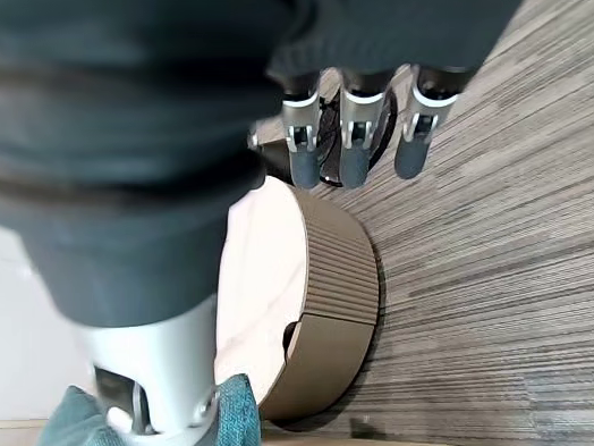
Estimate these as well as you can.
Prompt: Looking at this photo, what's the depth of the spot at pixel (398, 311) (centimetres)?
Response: Estimated at 78.8 cm.

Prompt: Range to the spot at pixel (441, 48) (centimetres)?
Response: Estimated at 7.5 cm.

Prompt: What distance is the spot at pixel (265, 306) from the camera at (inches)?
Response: I'd say 27.9 in.

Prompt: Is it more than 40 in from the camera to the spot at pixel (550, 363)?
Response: No.

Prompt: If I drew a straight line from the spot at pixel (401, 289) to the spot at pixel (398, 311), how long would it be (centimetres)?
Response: About 4.8 cm apart.

